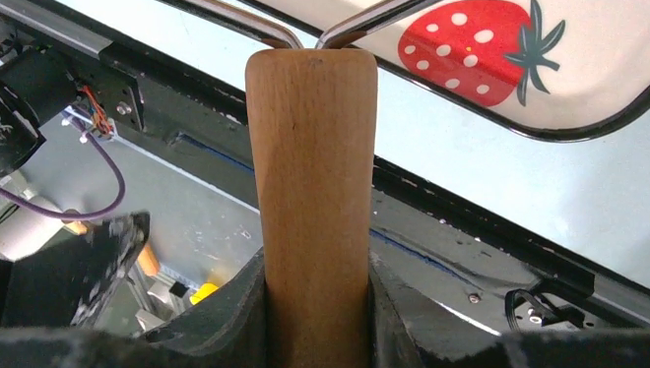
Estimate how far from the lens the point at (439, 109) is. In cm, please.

about 28.5 cm

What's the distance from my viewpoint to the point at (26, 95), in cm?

about 39.4 cm

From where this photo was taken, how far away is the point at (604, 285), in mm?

about 332 mm

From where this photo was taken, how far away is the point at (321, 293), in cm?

about 9.9 cm

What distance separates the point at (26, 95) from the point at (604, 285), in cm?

about 53.1 cm

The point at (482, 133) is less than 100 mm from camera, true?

nope

